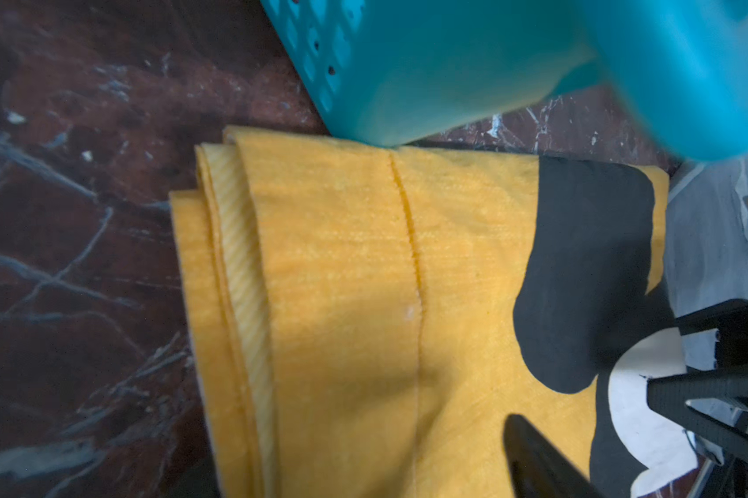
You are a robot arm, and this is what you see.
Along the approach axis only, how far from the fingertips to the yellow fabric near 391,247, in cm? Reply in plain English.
Moving straight along its axis, the tool tip reaches the level of the yellow fabric near 391,247 after 2.4 centimetres.
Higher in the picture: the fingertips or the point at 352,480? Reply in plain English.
In the picture, the fingertips appear higher than the point at 352,480.
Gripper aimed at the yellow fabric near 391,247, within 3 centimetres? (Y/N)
N.
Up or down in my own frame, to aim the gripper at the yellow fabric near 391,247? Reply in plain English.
To aim directly at the yellow fabric near 391,247, the end effector must shift, in its own frame, up.
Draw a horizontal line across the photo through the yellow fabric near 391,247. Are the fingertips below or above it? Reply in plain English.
In the photo, the fingertips are below the yellow fabric near 391,247.
